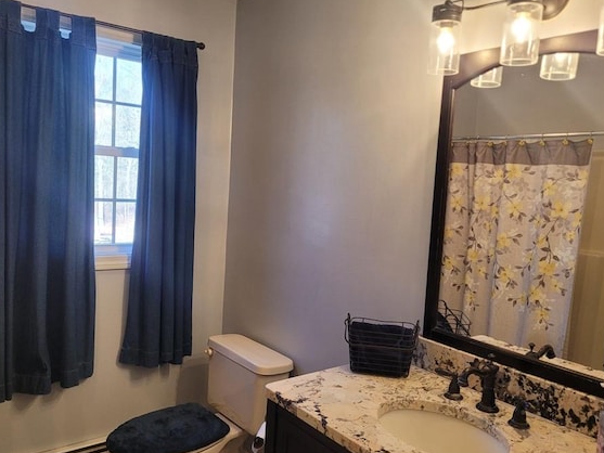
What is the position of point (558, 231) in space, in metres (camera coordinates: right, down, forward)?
(0.71, 0.01, 1.37)

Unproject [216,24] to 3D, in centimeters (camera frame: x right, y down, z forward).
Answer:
(-44, -105, 261)

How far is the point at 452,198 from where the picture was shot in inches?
64.5

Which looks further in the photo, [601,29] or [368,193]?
[368,193]

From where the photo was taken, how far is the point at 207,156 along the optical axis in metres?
2.65

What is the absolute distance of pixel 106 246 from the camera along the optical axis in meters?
2.43

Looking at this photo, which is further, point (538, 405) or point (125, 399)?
point (125, 399)

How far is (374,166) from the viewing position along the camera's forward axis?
6.16 ft

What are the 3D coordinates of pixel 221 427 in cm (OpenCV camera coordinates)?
(-34, 85, 213)

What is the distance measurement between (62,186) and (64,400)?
3.26 ft

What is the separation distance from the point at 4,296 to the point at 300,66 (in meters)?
1.56

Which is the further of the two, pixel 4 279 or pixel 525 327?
pixel 4 279

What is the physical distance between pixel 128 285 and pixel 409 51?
1.68 meters

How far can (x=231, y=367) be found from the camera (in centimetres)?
229

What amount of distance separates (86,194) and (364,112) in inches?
49.8

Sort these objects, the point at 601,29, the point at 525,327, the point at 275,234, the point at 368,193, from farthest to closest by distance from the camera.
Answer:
the point at 275,234 > the point at 368,193 > the point at 525,327 > the point at 601,29

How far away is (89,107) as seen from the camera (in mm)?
2207

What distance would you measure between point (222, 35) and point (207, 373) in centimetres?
182

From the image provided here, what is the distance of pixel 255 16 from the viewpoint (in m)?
2.53

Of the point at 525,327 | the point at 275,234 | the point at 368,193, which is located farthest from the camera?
the point at 275,234

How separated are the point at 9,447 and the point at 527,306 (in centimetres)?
222

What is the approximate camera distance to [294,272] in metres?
2.28

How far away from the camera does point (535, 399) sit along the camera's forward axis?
4.54 feet
